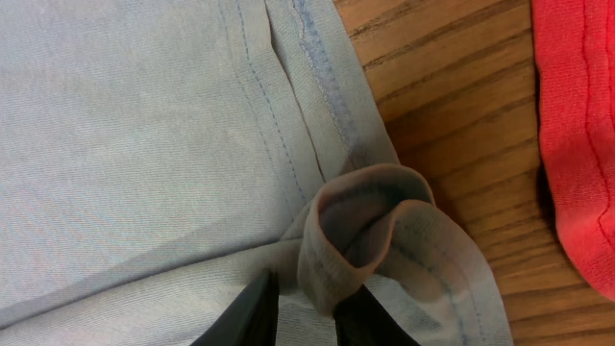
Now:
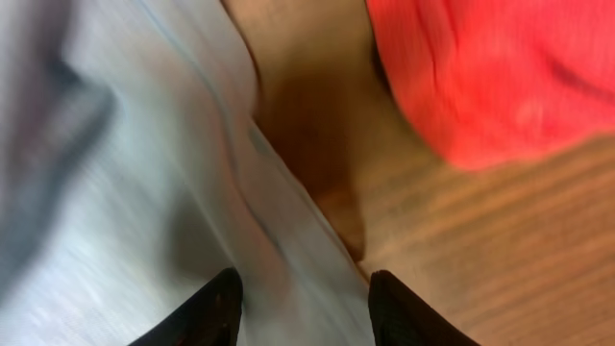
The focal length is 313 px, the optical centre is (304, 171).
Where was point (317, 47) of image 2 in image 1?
[486, 169]
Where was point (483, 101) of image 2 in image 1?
out of view
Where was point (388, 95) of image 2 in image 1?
[544, 220]
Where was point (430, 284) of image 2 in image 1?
out of view
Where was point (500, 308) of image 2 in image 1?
out of view
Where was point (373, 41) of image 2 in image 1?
[539, 172]
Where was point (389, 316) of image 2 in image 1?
on the gripper
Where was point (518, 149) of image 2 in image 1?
out of view
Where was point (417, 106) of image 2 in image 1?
[577, 238]
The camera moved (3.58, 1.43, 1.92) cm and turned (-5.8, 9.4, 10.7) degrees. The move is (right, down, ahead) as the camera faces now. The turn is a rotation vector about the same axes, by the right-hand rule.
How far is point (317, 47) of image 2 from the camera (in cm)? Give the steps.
Same point in image 1: (486, 169)
Lens distortion: small
Without the rotation = (486, 169) rotated by (5.8, -9.4, -10.7) degrees = (418, 112)
Parallax in x = 418 − 317 = 101 px
Pixels from centre = 418 − 304 = 114 px
Depth = (focal length × move right − pixels from centre × move ahead) / parallax = (313 × 3.58 − 114 × 1.92) / 101 = (1120.54 − 218.88) / 101 = 901.66 / 101 = 8.9 cm
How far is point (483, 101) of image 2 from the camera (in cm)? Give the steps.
Same point in image 1: out of view, so can't triangulate
Depth by eye ≈ 8.7 cm
